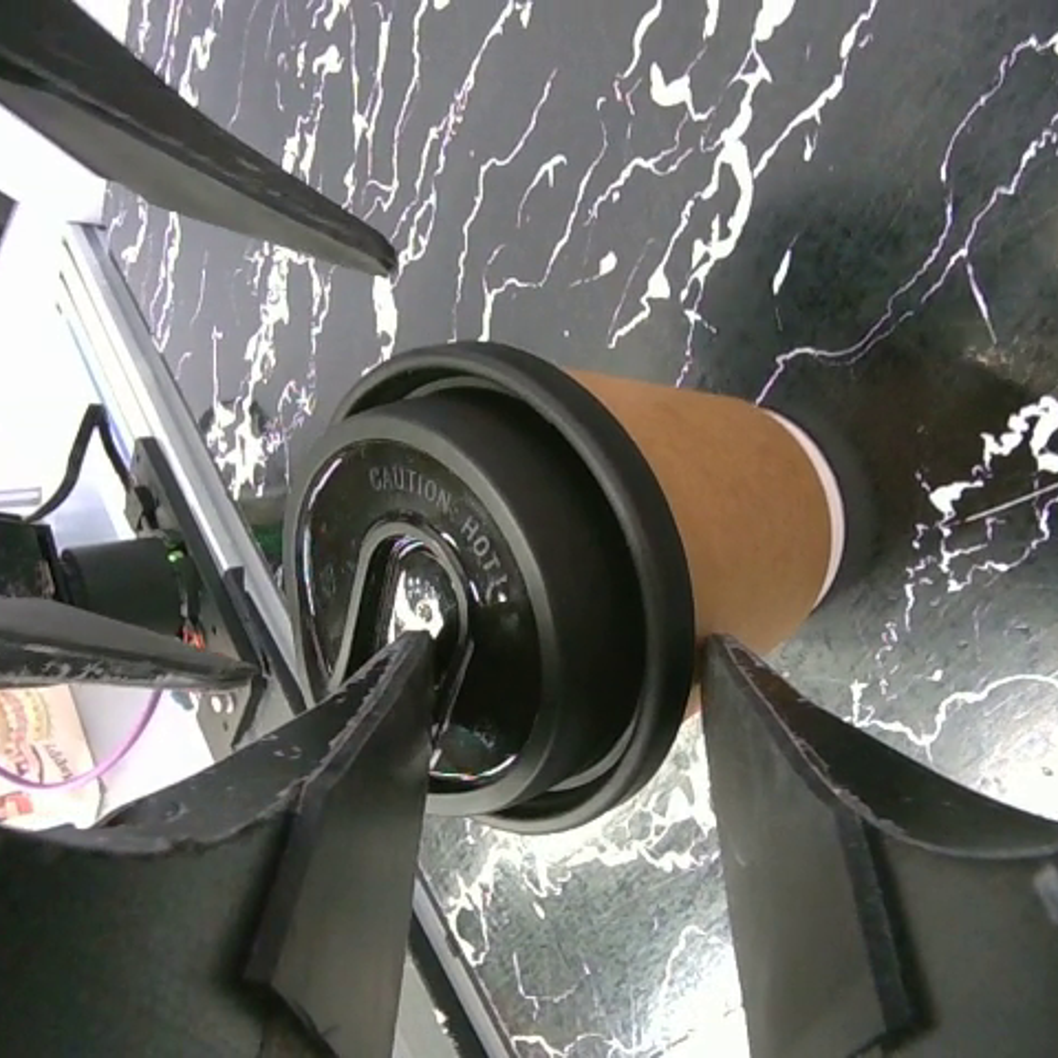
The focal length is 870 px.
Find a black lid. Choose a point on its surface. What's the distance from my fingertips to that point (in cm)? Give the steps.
Where the fingertips would meet: at (569, 651), depth ≈ 14.9 cm
Black lid: at (474, 505), depth ≈ 13.2 cm
Forward = object depth - fingertip depth = 13.2 - 14.9 = -1.7 cm
Right of the fingertips ≈ -1.4 cm
Down from the fingertips ≈ -2.4 cm
Total distance = √(forward² + right² + down²) = √((-1.7)² + (-1.4)² + (-2.4)²) = 3.3 cm
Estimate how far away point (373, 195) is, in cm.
33.4
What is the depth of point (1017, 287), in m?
0.172
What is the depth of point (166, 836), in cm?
6.6
